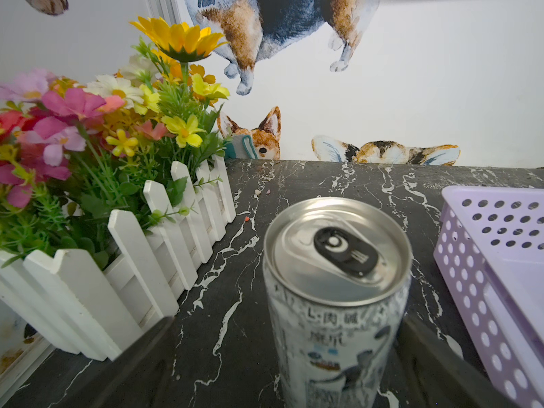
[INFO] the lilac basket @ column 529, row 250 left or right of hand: Right
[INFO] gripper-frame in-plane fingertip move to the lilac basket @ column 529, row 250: 0.25 m to the right, then 0.06 m down
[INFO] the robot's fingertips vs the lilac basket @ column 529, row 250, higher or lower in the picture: Lower
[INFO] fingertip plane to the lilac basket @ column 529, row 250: 0.13 m
